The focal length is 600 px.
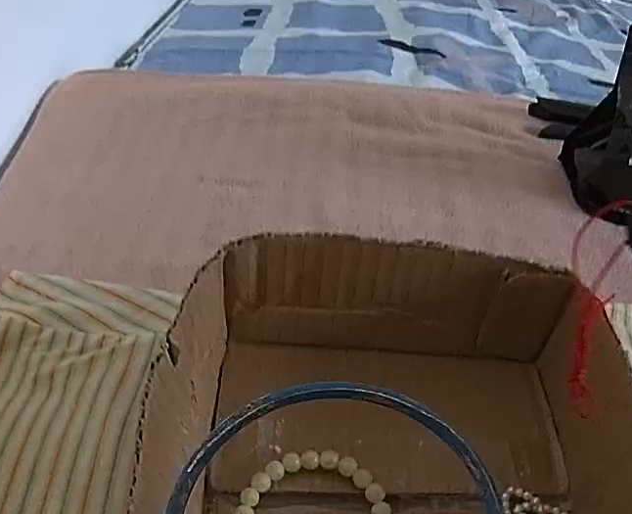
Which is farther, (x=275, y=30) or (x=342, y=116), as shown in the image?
(x=275, y=30)

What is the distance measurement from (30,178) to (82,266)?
11.6cm

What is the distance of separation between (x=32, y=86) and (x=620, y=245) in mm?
471

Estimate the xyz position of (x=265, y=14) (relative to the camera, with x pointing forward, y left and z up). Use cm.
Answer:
(76.0, 6.7, 32.7)

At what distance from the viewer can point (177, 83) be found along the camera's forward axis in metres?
0.506

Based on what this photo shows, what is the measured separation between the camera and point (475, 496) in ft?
0.743

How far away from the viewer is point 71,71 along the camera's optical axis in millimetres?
532

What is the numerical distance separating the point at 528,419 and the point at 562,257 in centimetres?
14.3

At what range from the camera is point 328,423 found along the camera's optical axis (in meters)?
0.250

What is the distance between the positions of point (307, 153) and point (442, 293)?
0.204 meters

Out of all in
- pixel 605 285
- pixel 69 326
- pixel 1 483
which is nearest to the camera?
pixel 1 483

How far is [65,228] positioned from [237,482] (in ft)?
0.700

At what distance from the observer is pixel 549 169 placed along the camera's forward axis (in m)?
0.450

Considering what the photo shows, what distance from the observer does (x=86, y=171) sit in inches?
15.98

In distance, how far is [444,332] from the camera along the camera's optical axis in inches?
10.87

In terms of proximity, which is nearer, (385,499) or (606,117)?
(385,499)

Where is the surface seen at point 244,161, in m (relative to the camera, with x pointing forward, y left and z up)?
(0.422, 0.050, 0.069)

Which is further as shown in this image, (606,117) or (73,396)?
(606,117)

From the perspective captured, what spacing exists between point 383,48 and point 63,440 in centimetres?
53.9

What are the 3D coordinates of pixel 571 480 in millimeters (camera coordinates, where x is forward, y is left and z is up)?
(228, -110, -91)

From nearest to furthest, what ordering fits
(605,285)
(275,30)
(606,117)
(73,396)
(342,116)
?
(73,396)
(605,285)
(606,117)
(342,116)
(275,30)

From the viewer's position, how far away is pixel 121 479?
0.743 feet

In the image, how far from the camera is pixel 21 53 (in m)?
0.430
